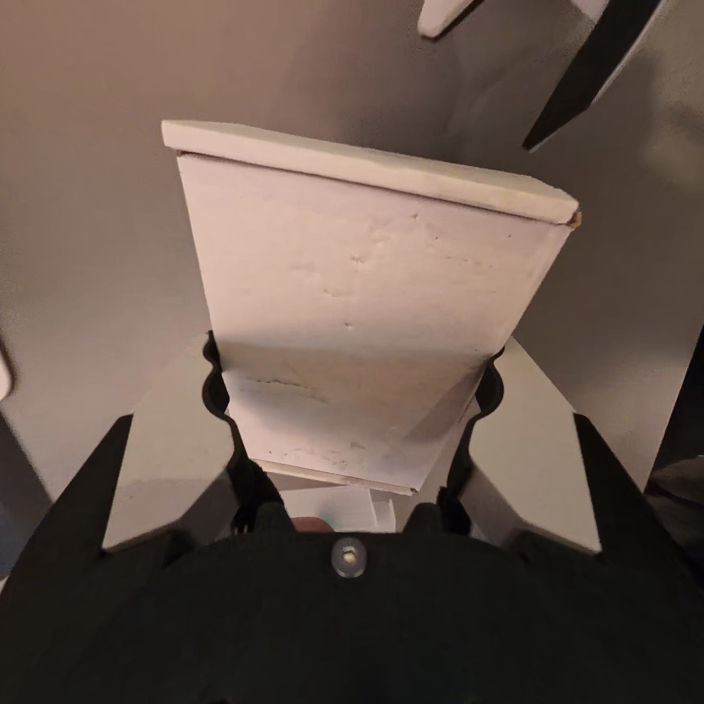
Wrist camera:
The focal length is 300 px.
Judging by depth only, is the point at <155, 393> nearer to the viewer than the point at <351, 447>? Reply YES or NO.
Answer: YES.
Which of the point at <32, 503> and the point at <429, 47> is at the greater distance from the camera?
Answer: My answer is the point at <32, 503>.
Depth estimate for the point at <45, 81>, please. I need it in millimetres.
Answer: 171 millimeters from the camera.
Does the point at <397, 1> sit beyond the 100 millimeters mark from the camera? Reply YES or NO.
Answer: YES.
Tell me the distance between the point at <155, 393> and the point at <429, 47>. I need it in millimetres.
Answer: They're about 233 millimeters apart.
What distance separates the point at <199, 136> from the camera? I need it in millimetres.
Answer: It's about 75 millimeters away.
